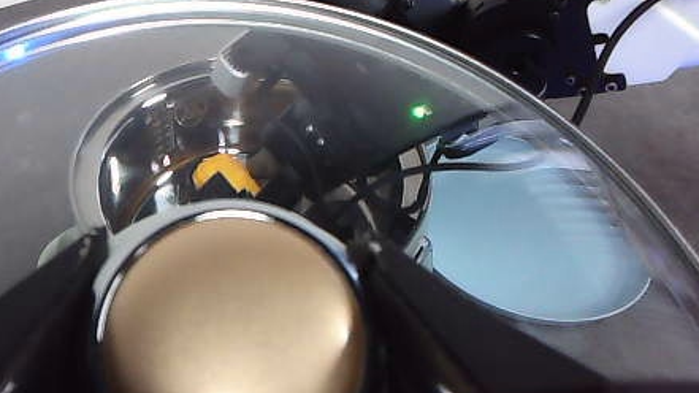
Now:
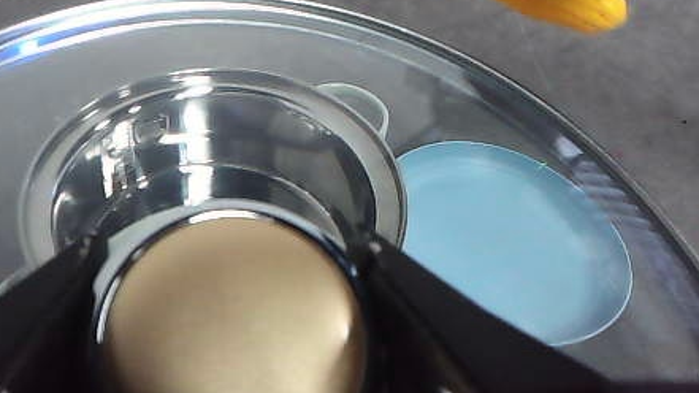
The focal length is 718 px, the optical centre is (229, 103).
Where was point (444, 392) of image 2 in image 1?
on the gripper
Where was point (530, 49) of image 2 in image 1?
hidden
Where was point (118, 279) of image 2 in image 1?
moved
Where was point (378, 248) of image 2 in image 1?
on the gripper
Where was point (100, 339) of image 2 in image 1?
on the gripper
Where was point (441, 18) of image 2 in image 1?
hidden
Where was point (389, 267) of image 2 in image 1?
on the gripper
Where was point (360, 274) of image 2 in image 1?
on the gripper
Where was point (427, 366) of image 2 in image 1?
on the gripper
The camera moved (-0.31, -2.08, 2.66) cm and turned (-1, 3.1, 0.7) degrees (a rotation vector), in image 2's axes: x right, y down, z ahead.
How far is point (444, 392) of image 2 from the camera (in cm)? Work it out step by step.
Match in image 1: it moves with the camera, so can't triangulate
Depth by eye: about 8.7 cm
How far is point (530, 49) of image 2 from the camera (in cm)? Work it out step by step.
Match in image 1: hidden, so can't triangulate
Depth by eye: about 77.0 cm
